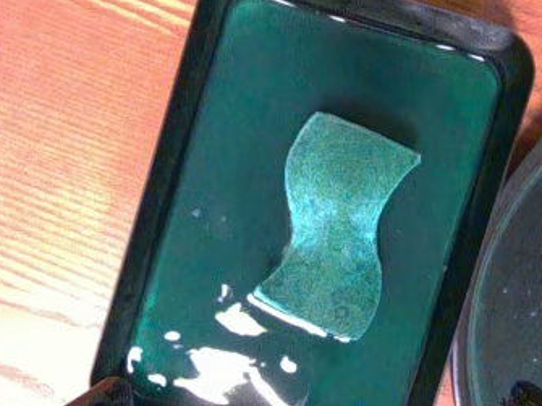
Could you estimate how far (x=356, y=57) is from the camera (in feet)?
1.045

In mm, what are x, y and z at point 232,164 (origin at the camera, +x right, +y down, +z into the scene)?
(-23, -23, 326)

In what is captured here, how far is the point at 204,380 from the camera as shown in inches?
12.83

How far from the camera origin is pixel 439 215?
0.313 m

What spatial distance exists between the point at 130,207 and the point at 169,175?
1.46 inches

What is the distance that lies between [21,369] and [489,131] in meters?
0.326

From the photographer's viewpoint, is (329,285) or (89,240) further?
(89,240)

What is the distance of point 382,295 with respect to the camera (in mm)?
316

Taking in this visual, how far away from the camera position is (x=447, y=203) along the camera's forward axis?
1.024ft

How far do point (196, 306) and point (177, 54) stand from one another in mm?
156

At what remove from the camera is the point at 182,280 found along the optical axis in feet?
1.076

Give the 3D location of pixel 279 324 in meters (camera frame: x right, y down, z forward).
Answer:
(0.006, 0.075, 0.322)

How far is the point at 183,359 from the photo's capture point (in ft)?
1.073

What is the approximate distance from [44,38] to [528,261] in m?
0.329

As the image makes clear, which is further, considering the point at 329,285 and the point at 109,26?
the point at 109,26

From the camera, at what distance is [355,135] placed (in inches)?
11.48

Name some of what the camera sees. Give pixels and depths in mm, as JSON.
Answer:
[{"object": "wet green tray", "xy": [169, 173], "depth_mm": 319}]
